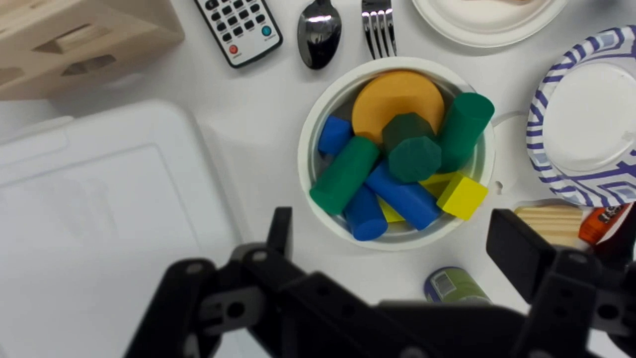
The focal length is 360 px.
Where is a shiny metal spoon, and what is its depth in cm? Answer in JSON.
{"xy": [319, 21], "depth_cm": 29.4}
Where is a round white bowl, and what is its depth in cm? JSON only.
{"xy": [403, 237], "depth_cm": 30.6}
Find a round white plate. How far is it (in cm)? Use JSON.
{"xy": [484, 24], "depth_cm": 31.3}
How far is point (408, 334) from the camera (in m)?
0.075
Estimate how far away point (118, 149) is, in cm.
21.8
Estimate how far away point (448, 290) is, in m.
0.334
